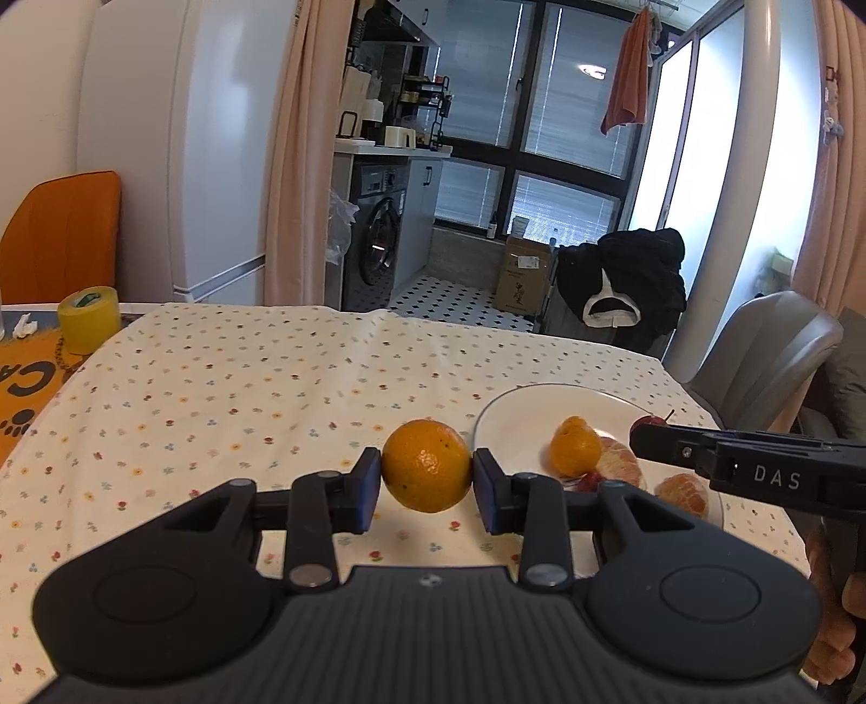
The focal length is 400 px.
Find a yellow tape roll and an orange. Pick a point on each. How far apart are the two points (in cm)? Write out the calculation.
Yellow tape roll: at (88, 316), depth: about 31.5 cm
Orange: at (425, 458), depth: about 14.5 cm
Offset in the image plane: about 37.4 cm
Depth offset = 31.5 - 14.5 = 17.0 cm
Distance = sqrt(offset in the image plane^2 + depth offset^2) = sqrt(37.4^2 + 17.0^2) = 41.1 cm
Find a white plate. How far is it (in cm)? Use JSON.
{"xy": [515, 426], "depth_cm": 31.2}
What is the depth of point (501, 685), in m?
0.037
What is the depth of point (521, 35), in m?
2.028
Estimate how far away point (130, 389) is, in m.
0.292
